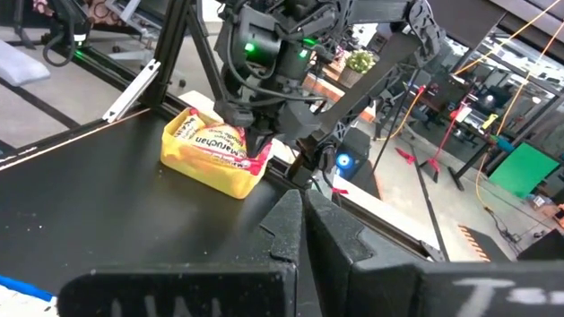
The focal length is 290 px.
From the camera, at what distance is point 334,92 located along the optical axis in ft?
4.94

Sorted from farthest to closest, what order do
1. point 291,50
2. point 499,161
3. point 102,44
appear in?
point 499,161 → point 102,44 → point 291,50

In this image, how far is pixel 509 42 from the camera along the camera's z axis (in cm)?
365.5

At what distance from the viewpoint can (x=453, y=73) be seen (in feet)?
12.56

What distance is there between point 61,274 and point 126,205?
0.395ft

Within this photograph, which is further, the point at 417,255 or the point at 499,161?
the point at 499,161

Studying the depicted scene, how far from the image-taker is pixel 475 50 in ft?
12.32

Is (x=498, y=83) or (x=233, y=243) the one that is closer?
(x=233, y=243)

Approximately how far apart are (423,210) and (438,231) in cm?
26.0

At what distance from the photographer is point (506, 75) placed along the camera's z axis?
3791 millimetres

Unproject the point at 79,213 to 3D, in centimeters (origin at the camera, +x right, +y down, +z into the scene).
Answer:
(-25.9, 7.1, 36.8)

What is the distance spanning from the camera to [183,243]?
407 mm

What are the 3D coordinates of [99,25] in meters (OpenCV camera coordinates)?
(-1.564, -1.139, 2.454)

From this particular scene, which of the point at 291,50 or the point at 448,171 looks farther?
the point at 448,171

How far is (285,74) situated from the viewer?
416 mm

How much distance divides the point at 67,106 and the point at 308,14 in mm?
1851

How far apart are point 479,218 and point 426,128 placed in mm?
1620

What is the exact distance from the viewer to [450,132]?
14.658 ft

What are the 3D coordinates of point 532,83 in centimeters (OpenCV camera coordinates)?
(324.7, -97.1, 376.6)

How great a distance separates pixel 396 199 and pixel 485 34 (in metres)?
2.41

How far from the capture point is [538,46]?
3.57m

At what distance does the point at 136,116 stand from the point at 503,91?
4.68m

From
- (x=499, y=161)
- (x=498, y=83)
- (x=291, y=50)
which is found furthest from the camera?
(x=499, y=161)
